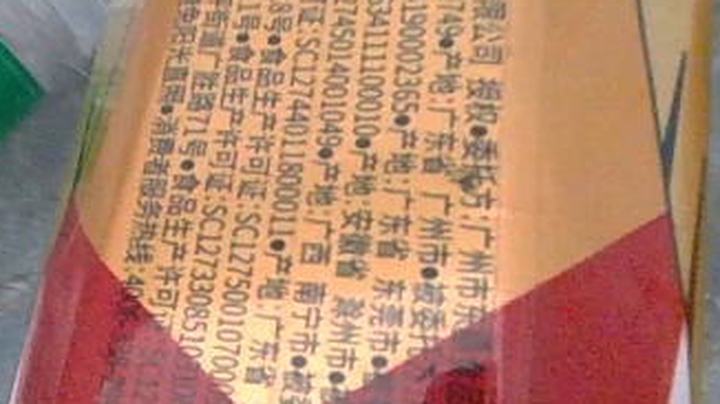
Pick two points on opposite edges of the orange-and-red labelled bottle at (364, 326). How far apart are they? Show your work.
Physical span ≈ 5.6 cm
Edges: (36, 316), (692, 336)
Span in pixels = √((692 - 36)² + (336 - 316)²) = 656 px
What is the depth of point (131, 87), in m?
0.079
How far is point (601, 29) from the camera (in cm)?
7.3
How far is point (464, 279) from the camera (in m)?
0.065
